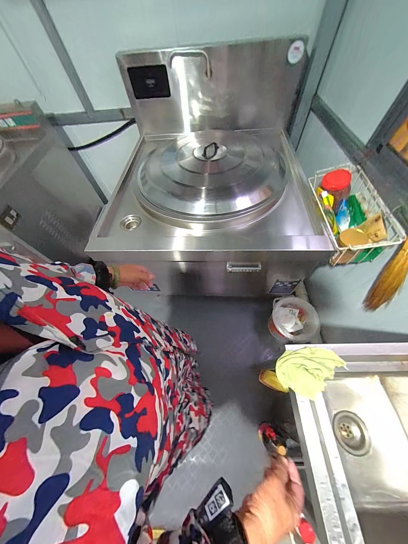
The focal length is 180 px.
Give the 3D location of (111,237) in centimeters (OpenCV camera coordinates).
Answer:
(-43.1, -16.2, 82.5)

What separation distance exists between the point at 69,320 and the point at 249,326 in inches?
48.14

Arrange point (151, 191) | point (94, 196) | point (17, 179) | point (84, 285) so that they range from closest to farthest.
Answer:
point (84, 285), point (151, 191), point (17, 179), point (94, 196)

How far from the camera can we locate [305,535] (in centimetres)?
63.5

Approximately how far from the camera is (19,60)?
112.9 centimetres

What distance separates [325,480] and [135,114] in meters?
1.950

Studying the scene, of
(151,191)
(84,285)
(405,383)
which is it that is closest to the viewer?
(84,285)

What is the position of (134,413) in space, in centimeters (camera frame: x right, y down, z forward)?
(-7.5, 15.2, 19.1)

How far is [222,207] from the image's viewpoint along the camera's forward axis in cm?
82.2

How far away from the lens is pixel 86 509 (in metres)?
0.131

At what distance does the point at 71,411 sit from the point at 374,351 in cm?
71.6

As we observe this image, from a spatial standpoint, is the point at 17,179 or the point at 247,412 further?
the point at 17,179

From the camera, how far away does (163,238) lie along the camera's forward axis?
2.578ft

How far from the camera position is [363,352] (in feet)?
1.700

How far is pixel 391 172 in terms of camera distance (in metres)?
0.733

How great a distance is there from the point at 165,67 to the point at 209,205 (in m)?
0.959

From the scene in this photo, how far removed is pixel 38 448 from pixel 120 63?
66.75 inches

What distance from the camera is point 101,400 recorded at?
6.95 inches

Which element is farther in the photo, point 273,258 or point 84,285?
point 273,258

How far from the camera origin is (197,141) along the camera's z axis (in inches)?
39.82

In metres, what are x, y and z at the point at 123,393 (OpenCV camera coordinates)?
(-0.088, 0.133, 0.195)

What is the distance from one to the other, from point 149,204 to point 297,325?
110.9cm

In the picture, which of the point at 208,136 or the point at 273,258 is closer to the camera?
the point at 273,258
